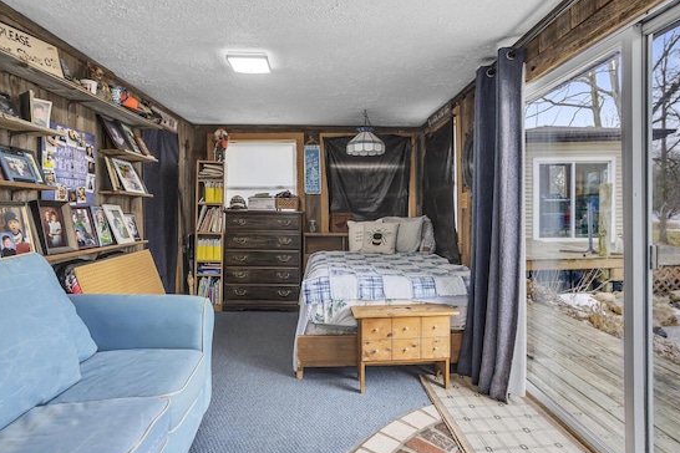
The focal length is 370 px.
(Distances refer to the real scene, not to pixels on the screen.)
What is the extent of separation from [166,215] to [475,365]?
3.26 meters

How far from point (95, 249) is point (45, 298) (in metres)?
1.09

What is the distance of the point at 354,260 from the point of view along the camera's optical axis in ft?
11.1

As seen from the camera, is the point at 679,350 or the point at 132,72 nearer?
the point at 679,350

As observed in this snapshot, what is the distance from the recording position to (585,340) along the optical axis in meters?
2.13

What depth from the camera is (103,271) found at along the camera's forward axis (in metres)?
2.47

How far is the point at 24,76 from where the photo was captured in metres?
2.02

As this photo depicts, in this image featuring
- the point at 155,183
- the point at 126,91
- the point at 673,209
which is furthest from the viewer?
the point at 155,183

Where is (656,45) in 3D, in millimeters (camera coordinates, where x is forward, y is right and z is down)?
(1419, 1264, -723)

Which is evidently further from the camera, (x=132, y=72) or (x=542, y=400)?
(x=132, y=72)

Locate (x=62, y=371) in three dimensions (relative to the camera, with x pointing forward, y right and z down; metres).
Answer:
(1.39, -1.01, 0.53)

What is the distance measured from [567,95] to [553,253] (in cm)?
94

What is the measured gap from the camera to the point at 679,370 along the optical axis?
142 centimetres

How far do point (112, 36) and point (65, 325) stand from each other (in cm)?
172

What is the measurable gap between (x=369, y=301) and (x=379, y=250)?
1.43 m

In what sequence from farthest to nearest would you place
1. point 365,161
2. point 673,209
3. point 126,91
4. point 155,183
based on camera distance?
point 365,161
point 155,183
point 126,91
point 673,209

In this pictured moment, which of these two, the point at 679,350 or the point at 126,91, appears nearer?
the point at 679,350

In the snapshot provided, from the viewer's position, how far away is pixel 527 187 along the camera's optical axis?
7.70 ft

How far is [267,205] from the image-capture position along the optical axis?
4.42 meters

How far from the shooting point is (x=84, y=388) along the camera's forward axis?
4.62 feet

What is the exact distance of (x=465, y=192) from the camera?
3.22m

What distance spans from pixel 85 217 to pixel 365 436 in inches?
87.4

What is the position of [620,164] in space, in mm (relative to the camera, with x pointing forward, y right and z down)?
(1595, 1241, -274)
